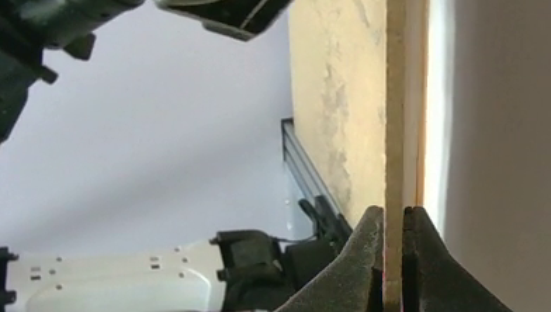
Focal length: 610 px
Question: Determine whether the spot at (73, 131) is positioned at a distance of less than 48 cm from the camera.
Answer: Nope.

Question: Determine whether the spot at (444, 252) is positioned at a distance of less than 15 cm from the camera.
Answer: Yep.

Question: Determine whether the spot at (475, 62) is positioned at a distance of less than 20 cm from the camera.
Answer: Nope.

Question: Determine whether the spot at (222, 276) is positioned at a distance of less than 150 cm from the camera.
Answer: Yep.

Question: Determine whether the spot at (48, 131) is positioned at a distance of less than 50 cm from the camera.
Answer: Nope.

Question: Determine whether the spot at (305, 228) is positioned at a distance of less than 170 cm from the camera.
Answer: Yep.

